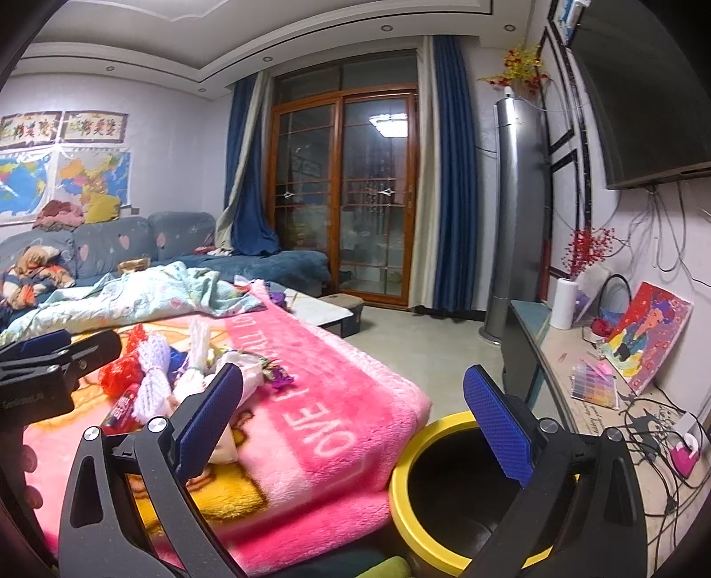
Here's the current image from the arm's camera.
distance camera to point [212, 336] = 49 centimeters
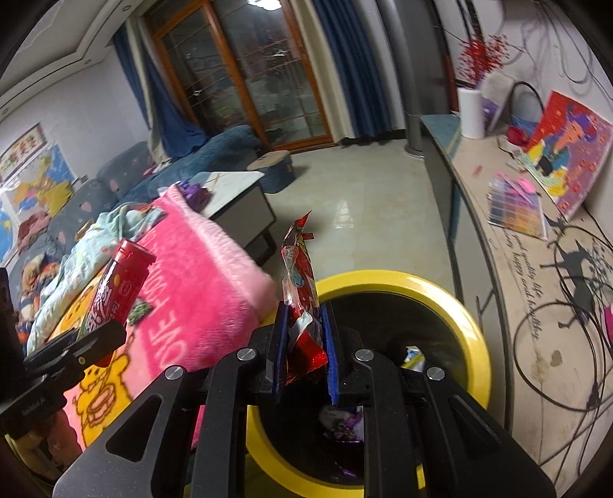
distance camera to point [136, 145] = 237 centimeters
